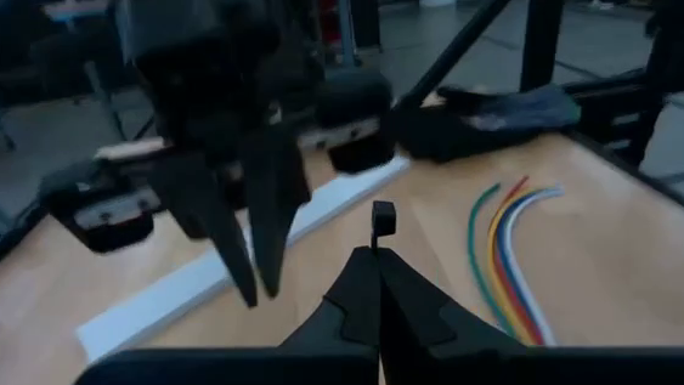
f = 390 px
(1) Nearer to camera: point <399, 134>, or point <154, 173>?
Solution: point <154, 173>
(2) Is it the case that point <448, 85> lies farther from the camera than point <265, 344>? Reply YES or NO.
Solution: YES
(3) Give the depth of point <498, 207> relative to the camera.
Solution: ~41.4 cm
